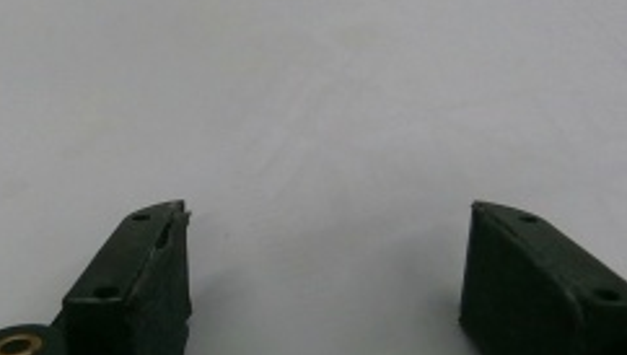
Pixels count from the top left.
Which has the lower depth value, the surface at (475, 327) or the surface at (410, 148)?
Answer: The surface at (475, 327)
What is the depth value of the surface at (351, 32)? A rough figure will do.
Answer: Roughly 6 inches
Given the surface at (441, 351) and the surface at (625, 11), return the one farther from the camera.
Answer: The surface at (625, 11)
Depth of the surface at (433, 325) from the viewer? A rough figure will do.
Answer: Roughly 4 inches
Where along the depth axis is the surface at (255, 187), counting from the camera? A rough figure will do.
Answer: Roughly 5 inches
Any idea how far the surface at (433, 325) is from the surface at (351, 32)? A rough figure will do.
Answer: Roughly 3 inches
